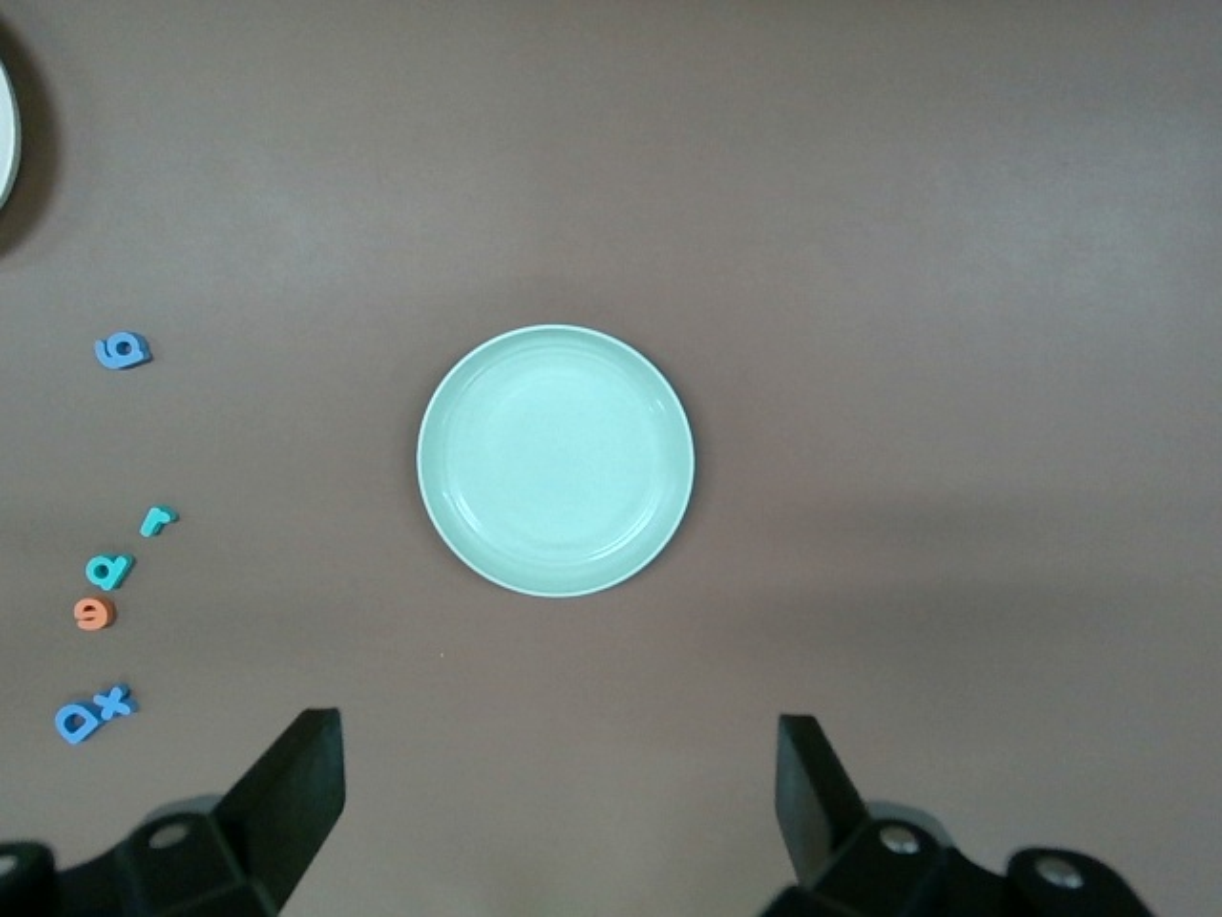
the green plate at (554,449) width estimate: 20.0 centimeters
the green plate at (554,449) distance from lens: 54.9 centimeters
